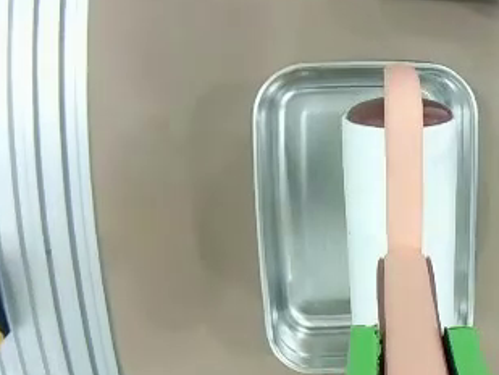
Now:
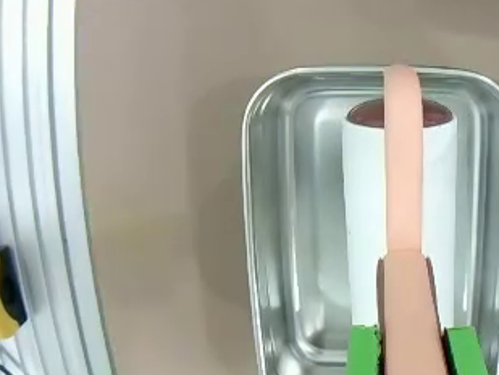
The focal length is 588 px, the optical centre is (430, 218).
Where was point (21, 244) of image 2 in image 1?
[5, 258]
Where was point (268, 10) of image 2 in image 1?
[261, 21]
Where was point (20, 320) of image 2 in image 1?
[4, 333]
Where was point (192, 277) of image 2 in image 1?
[194, 257]
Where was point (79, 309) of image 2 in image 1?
[62, 318]
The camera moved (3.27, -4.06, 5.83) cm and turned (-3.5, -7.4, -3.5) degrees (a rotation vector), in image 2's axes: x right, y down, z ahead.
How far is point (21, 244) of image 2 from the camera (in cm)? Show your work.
Match in image 1: (5, 258)
Lens distortion: too large to triangulate
Depth by eye: about 46.5 cm
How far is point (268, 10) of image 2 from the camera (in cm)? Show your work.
Match in image 1: (261, 21)
Lens distortion: too large to triangulate
Depth by eye: about 29.4 cm
